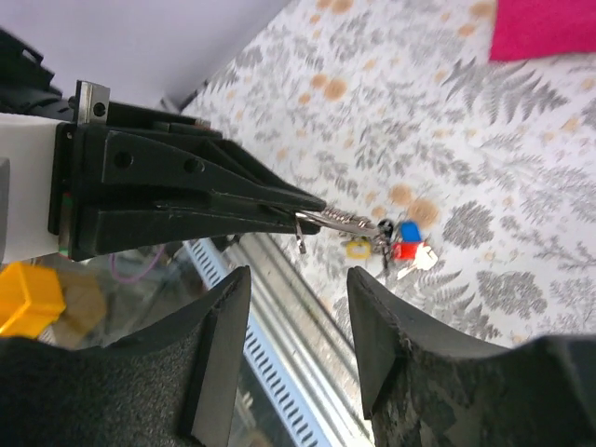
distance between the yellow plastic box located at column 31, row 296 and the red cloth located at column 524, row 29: 89 centimeters
